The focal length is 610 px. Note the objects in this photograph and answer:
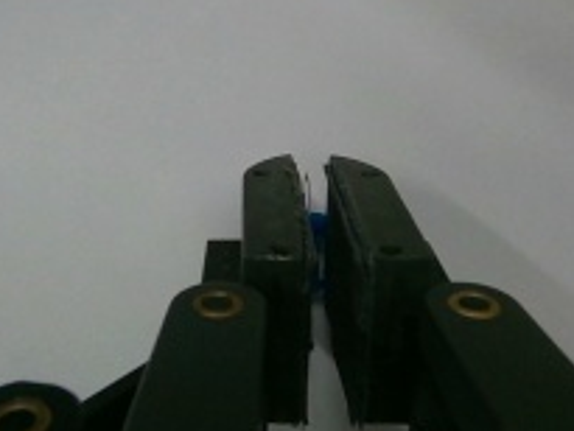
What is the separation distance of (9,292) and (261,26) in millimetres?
79

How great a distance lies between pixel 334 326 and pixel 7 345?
6.3 centimetres

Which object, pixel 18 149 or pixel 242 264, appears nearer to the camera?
pixel 242 264

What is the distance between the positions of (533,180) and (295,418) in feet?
0.215

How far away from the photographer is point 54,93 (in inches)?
5.35

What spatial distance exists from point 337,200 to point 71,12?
9.6 cm

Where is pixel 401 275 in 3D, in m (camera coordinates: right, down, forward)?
(0.014, 0.007, 0.076)

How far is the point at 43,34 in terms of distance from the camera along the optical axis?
0.144 meters

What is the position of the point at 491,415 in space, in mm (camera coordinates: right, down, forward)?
(18, 18, 57)

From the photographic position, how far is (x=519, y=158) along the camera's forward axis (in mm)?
119

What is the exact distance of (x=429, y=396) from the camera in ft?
0.247

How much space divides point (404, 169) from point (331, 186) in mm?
31

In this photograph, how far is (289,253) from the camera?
0.079 metres

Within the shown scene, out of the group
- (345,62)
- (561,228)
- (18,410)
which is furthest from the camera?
(345,62)

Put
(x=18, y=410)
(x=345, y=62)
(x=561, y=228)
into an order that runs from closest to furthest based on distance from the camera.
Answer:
(x=18, y=410)
(x=561, y=228)
(x=345, y=62)

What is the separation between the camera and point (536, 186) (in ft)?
0.380

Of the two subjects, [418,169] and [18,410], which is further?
[418,169]

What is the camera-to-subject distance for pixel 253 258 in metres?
0.078

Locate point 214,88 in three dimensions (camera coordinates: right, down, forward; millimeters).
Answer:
(-16, -28, 132)

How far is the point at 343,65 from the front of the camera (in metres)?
0.132

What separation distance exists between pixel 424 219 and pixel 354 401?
0.142ft

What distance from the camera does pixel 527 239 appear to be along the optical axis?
0.111m

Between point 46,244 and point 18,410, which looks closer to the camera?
point 18,410
